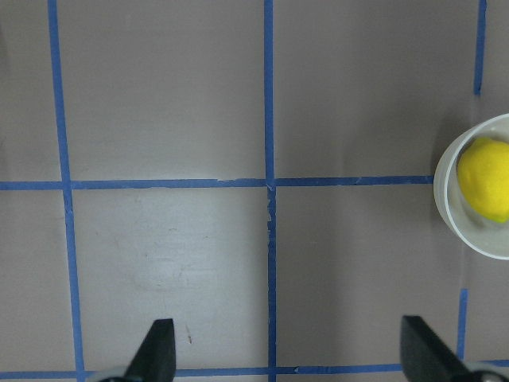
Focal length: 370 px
Input: Along the approach vector, what's the offset from the TCP to the lemon, in inches? Answer in JSON.
Output: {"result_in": 9.5}
Input: Which vertical adjustment, up or down in the camera picture, aims the jaws straight at the lemon? Answer in JSON.
Output: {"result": "up"}
Input: Does the lemon lie left or right of the jaws? Answer in JSON.
Output: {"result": "right"}
